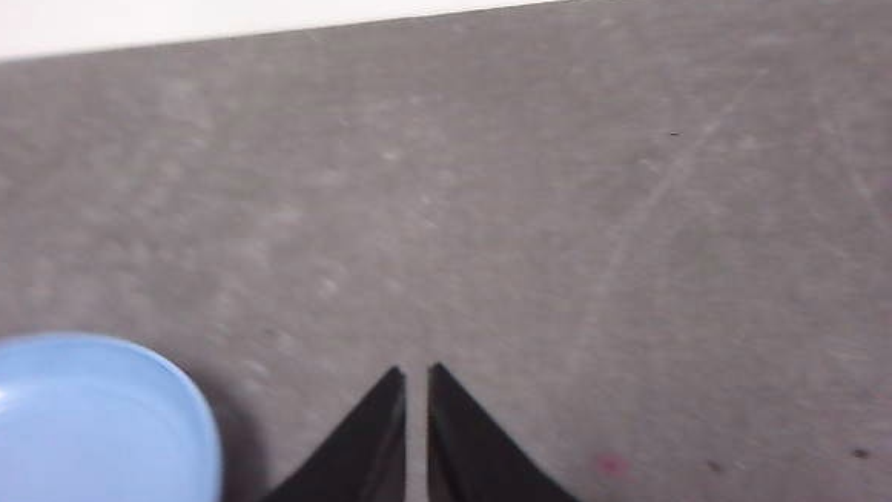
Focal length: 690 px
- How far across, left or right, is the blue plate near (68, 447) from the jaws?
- 14.9 centimetres to the left
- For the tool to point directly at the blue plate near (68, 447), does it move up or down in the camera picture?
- down
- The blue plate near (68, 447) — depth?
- roughly 30.1 centimetres
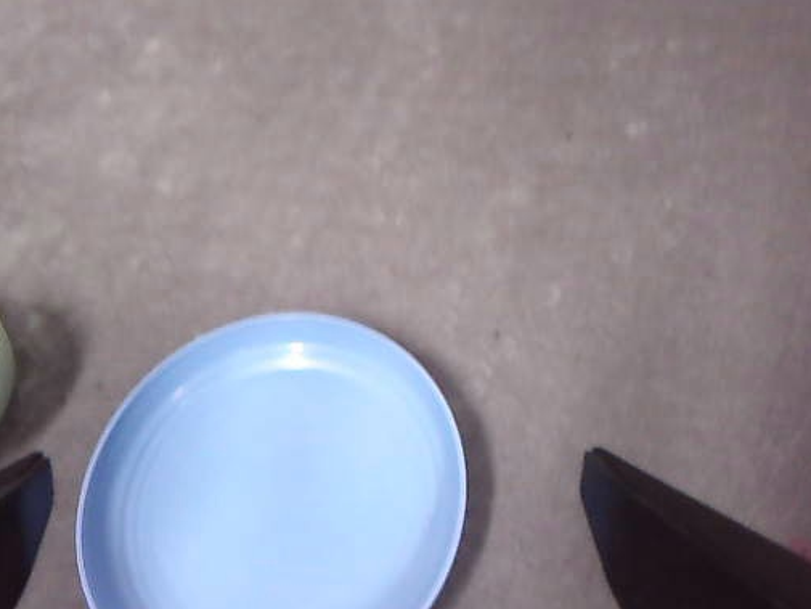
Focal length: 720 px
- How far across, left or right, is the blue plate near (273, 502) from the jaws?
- 2.3 centimetres to the left
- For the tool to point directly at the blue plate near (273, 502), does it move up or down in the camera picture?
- down
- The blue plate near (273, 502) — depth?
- roughly 38.2 centimetres
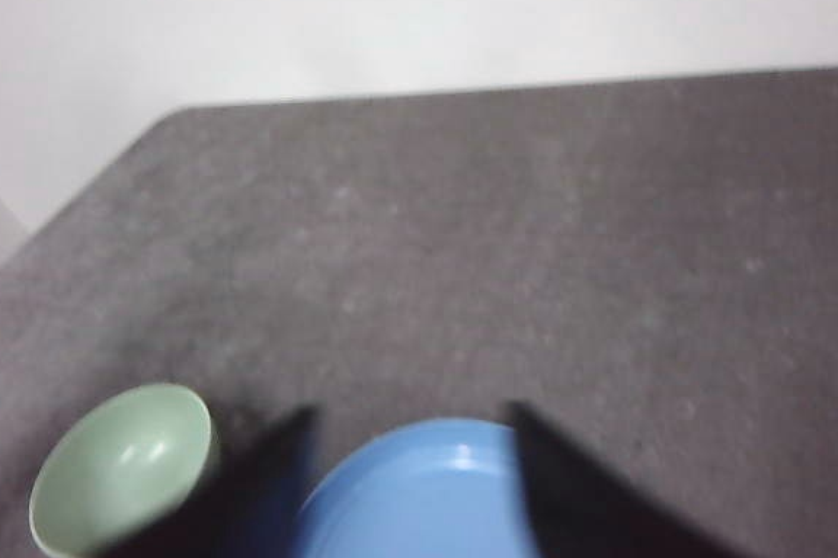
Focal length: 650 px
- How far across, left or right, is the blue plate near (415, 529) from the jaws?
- 0.4 centimetres to the right
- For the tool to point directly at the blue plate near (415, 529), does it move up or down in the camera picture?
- down
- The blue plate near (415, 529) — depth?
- roughly 42.0 centimetres
